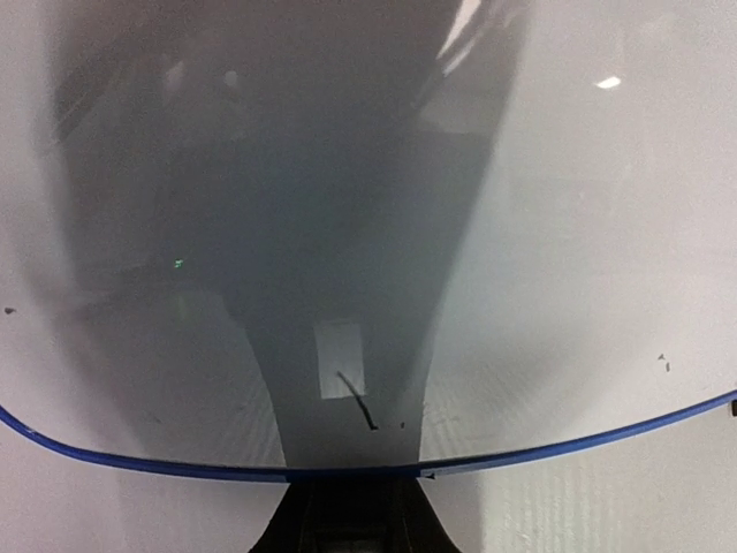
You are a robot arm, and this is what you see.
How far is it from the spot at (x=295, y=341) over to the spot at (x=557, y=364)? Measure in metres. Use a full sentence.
Going straight from the spot at (x=295, y=341) to the spot at (x=557, y=364) covers 0.058 m.
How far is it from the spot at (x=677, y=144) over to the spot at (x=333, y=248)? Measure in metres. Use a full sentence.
Going straight from the spot at (x=677, y=144) to the spot at (x=333, y=248) covers 0.085 m.
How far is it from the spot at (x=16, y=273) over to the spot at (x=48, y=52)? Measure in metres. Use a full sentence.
Going straight from the spot at (x=16, y=273) to the spot at (x=48, y=52) covers 0.054 m.
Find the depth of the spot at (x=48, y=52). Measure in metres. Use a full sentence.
The z-distance from the camera to the spot at (x=48, y=52) is 0.061 m.
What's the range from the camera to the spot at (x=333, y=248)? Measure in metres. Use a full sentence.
The spot at (x=333, y=248) sits 0.072 m from the camera.
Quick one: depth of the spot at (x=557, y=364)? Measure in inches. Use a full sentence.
The range from the camera to the spot at (x=557, y=364) is 3.1 in.
